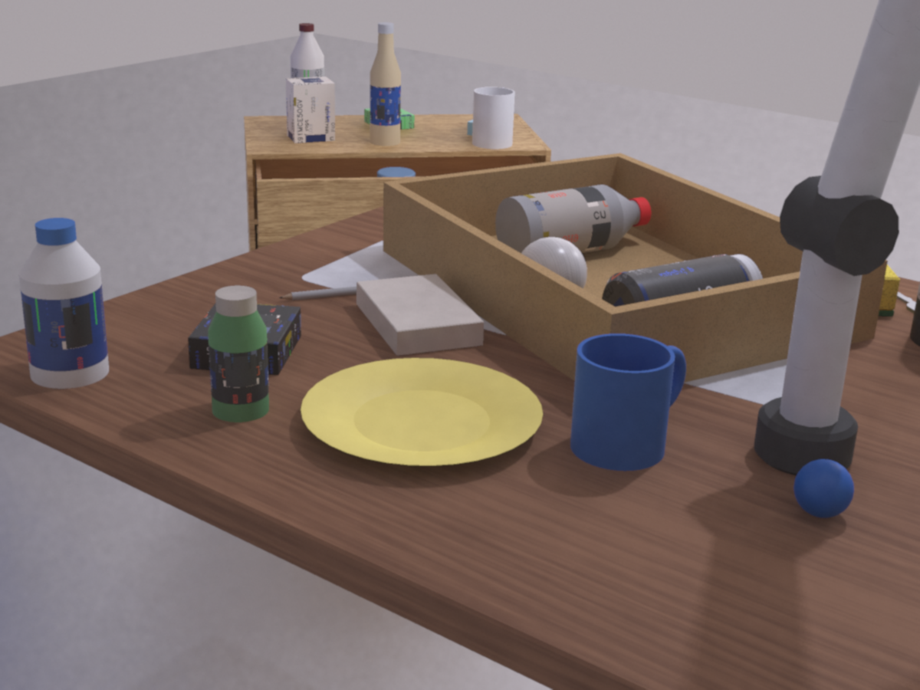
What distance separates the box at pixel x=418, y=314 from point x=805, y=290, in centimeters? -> 36 centimeters.
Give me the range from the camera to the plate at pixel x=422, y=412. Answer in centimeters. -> 97 centimeters.
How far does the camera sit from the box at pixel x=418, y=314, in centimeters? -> 110 centimeters.
